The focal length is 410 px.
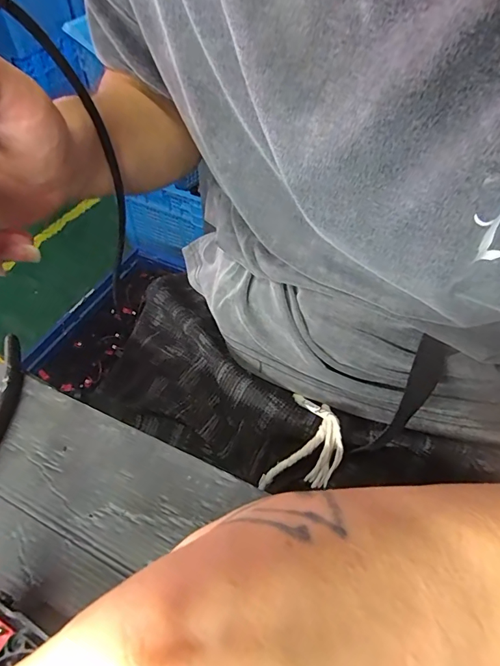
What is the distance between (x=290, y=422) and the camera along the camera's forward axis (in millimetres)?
316

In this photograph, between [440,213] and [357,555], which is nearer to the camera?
[357,555]

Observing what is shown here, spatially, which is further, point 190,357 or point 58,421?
point 190,357

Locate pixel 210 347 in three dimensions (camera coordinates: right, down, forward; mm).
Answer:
(-35, 14, 356)

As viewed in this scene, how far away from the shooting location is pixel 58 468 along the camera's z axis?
0.222 m

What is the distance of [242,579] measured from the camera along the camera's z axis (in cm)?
7.5

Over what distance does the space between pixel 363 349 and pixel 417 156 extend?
14.6cm

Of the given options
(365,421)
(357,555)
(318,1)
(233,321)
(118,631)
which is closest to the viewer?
(118,631)

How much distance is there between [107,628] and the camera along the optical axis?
0.066 meters

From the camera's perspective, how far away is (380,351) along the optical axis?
0.316 metres

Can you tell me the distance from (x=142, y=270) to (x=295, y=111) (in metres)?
0.946

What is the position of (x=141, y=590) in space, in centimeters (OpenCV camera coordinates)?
(-2.0, 4.9, 7.2)

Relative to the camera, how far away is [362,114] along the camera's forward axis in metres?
0.199

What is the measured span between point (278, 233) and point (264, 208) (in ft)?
0.067

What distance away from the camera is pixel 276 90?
21.8cm

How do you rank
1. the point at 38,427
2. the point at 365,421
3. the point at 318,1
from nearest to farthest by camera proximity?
the point at 318,1 < the point at 38,427 < the point at 365,421

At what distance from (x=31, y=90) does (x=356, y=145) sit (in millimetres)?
148

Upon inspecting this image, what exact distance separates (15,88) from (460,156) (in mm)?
190

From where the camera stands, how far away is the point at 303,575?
0.258 ft

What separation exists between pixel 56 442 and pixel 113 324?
2.771 feet

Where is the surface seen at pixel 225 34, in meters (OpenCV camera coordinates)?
(-0.014, -0.156, 0.232)

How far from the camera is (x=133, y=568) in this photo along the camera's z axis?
0.617 feet

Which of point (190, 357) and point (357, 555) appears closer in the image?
point (357, 555)
